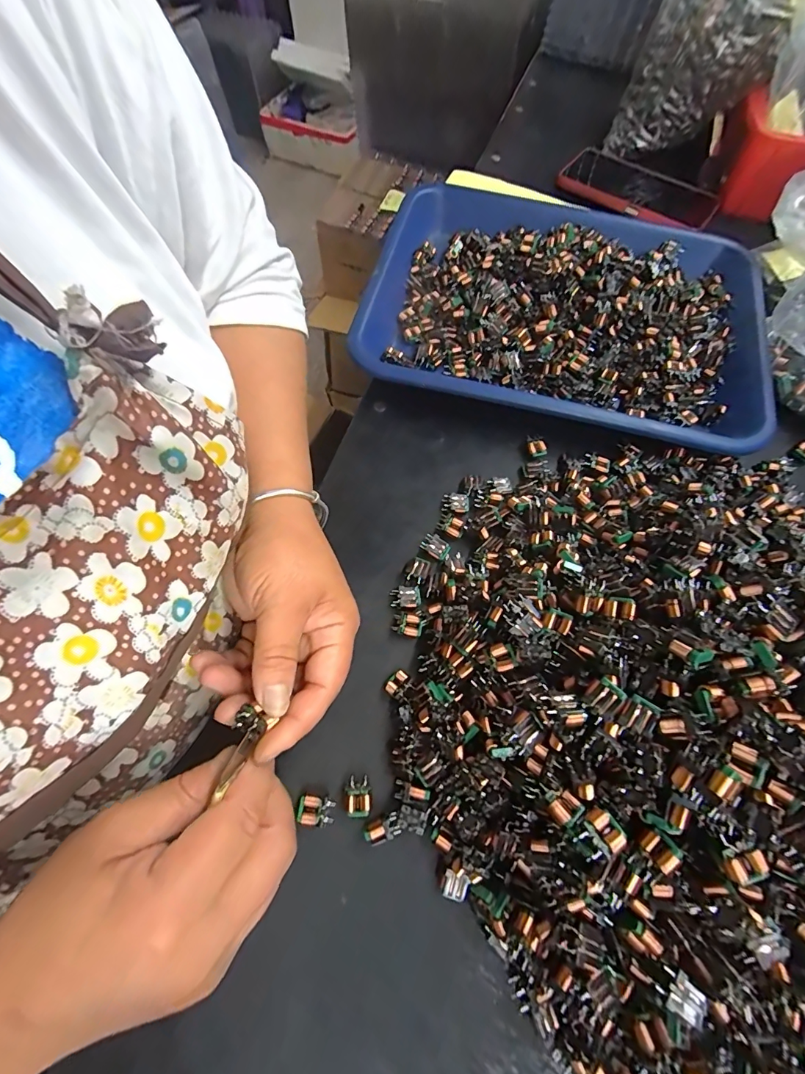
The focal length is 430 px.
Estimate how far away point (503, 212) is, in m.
0.354
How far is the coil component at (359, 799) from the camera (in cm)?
24.9
